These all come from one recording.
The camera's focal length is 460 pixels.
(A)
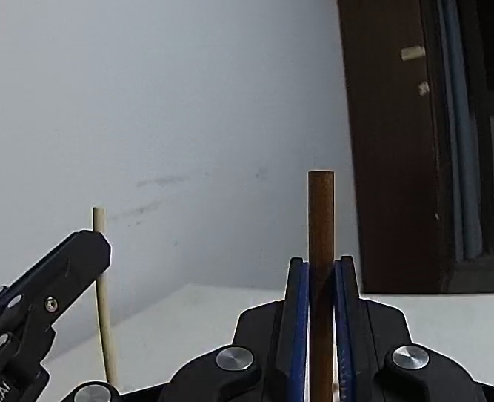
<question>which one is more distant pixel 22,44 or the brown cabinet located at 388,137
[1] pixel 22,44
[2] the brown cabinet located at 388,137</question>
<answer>[2]</answer>
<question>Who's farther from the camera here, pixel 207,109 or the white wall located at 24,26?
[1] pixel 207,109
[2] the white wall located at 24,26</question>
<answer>[1]</answer>
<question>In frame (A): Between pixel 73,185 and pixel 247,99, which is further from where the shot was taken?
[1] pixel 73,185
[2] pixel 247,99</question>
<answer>[2]</answer>
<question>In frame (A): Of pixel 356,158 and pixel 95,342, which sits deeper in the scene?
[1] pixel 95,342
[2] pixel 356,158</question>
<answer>[2]</answer>
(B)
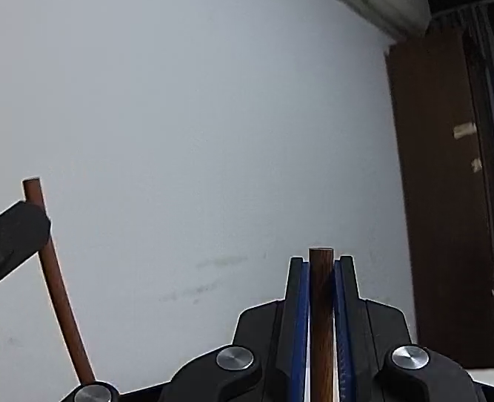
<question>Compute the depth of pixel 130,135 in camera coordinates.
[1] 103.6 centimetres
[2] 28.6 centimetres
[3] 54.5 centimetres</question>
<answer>[1]</answer>
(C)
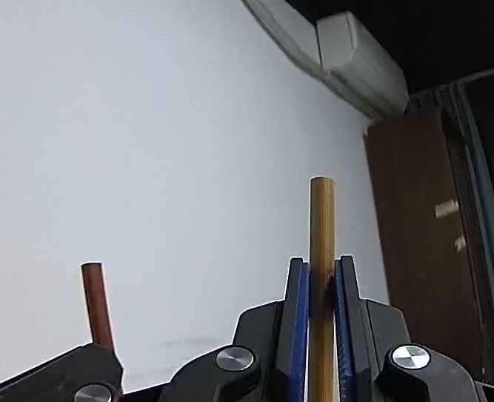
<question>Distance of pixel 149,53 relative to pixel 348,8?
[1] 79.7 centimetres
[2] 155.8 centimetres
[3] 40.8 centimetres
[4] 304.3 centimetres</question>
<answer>[2]</answer>
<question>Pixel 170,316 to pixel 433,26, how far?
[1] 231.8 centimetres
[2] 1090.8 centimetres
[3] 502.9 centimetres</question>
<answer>[1]</answer>
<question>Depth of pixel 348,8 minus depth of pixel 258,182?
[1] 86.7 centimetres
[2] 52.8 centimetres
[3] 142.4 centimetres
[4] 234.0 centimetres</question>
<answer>[1]</answer>
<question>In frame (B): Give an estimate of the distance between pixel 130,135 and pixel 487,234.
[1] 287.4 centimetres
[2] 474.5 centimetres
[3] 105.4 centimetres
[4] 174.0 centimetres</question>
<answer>[4]</answer>
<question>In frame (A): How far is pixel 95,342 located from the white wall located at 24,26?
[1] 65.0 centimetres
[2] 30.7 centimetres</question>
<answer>[1]</answer>
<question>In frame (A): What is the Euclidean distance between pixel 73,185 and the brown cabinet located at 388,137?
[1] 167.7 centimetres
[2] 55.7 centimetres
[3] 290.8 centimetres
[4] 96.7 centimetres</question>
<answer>[1]</answer>
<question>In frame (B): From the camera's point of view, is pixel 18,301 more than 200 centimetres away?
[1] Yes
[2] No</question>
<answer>[2]</answer>
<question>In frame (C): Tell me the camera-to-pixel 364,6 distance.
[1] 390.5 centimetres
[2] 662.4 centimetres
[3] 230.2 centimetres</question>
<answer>[3]</answer>
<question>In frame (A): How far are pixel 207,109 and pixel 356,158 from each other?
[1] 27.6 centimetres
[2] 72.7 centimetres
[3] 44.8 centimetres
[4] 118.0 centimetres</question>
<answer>[4]</answer>
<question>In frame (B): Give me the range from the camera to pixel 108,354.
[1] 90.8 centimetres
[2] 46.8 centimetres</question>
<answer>[1]</answer>
